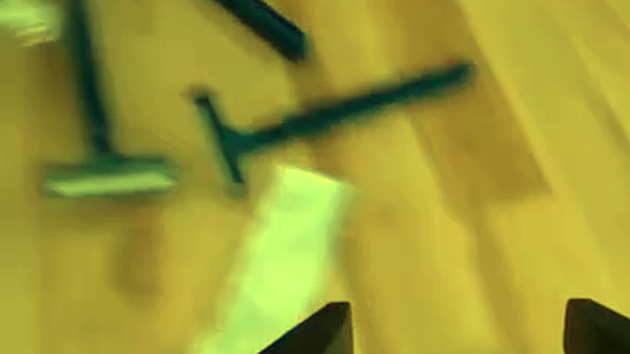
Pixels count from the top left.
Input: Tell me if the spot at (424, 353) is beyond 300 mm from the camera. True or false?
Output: False.
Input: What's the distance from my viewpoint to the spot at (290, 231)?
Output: 213 mm.
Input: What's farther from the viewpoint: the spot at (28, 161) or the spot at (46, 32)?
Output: The spot at (46, 32).
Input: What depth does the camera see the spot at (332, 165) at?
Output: 231 mm.
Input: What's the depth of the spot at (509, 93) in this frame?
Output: 250 mm.
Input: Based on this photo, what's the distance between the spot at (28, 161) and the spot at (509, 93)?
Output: 189 mm.
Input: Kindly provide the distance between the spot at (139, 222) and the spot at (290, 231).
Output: 53 mm.
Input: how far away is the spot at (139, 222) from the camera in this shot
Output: 219 mm.
